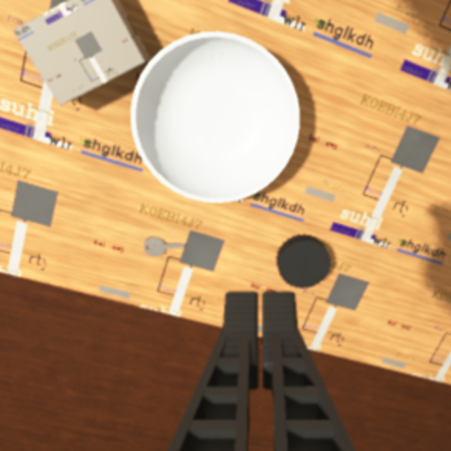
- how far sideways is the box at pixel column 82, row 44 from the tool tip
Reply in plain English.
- I need to move sideways to line up with the box, and the move is 13.0cm to the left.
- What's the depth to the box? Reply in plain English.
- The box is at a depth of 35.8cm.
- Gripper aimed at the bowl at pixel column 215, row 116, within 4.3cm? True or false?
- False.
